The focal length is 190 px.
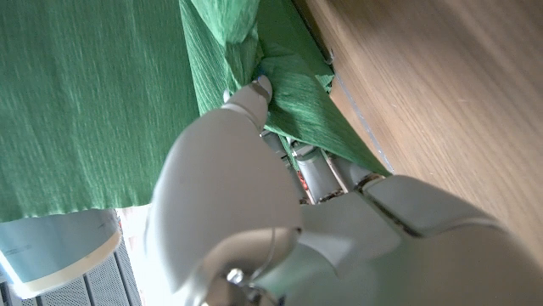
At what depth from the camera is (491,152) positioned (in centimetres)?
13.6

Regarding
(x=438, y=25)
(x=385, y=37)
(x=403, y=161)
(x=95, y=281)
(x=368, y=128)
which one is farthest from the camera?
(x=95, y=281)

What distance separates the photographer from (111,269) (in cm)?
124.9

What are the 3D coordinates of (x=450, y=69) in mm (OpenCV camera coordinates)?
(132, -59, 136)

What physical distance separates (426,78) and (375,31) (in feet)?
0.23

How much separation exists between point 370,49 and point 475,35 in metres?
0.11

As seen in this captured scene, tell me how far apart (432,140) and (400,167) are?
97mm

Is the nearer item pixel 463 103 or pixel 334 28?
pixel 463 103

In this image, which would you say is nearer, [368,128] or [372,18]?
[372,18]

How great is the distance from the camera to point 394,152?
10.83 inches

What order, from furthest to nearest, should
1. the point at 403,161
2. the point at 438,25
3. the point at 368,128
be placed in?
the point at 368,128 > the point at 403,161 > the point at 438,25

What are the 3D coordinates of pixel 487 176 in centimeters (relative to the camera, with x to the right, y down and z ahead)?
(17.1, 1.3, 14.7)

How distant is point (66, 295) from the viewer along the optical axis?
3.327 feet

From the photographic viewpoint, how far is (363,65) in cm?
24.4

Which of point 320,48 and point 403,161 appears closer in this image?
point 403,161

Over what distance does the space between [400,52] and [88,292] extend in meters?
1.69

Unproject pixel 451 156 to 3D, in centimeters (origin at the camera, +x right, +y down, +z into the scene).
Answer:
(16.9, -0.1, 17.3)

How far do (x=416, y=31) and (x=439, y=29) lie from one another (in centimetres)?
2.1

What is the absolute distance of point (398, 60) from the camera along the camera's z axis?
18.2 centimetres

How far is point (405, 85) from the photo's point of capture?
18.8cm

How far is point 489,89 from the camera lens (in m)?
0.12

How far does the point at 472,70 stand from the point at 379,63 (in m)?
0.10

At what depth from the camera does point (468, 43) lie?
0.385 ft
